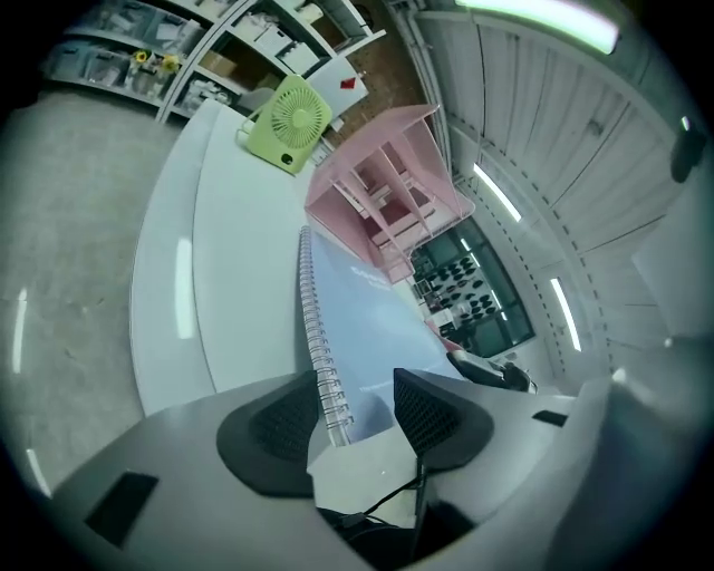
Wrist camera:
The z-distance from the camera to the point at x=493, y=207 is 294.4 cm.
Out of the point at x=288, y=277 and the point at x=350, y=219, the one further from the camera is the point at x=350, y=219.
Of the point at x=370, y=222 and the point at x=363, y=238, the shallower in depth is the point at x=363, y=238.
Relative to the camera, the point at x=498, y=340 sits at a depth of 330.8 cm.
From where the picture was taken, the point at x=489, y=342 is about 340.9 cm away.
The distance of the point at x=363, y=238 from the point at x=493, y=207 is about 427.0 cm.
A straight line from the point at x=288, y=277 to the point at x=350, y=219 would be 35.0 cm long.
